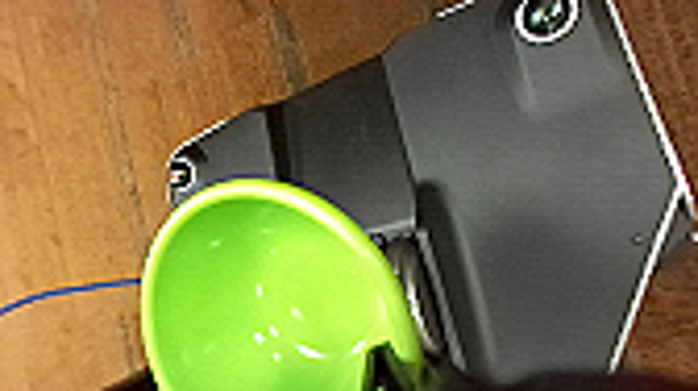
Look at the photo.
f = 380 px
Measured point to point, the surface at x=442, y=56 and the wooden floor near x=85, y=126 are 120.7 cm apart.
Of the wooden floor near x=85, y=126 and the yellow-green bowl near x=259, y=293, the one nearer the lens is the yellow-green bowl.
In this photo, of the surface at x=330, y=347 and the surface at x=114, y=147, the more distant one is the surface at x=114, y=147.
The surface at x=442, y=56 lies at roughly 43.1 cm from the camera.
